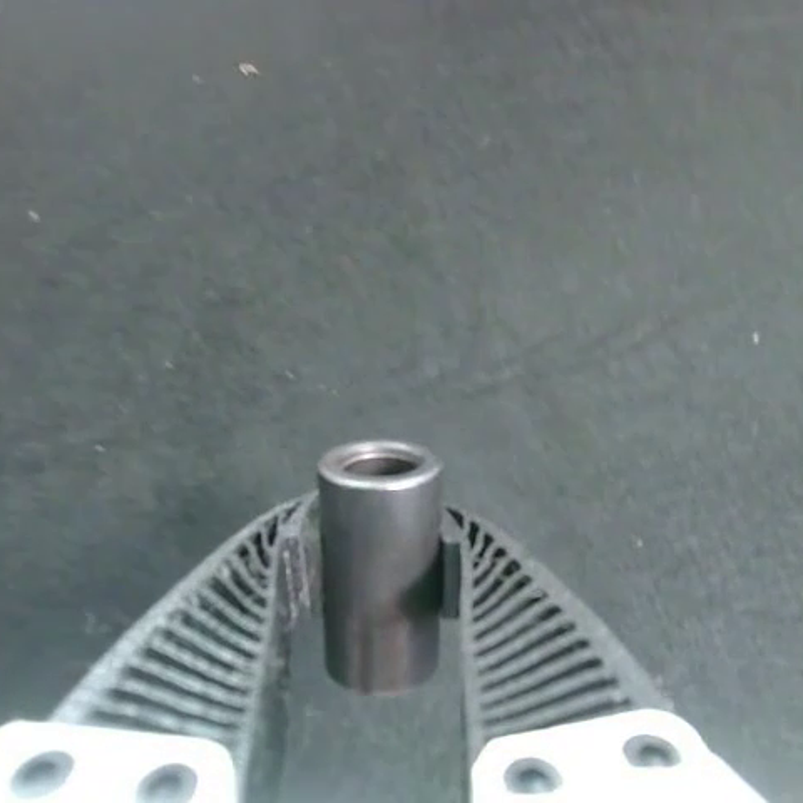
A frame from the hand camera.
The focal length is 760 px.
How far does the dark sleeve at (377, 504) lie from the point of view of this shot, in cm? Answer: 11.3 cm
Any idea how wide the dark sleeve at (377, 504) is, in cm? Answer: 1.9 cm
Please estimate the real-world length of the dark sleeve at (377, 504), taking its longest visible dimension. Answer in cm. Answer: 4.1 cm
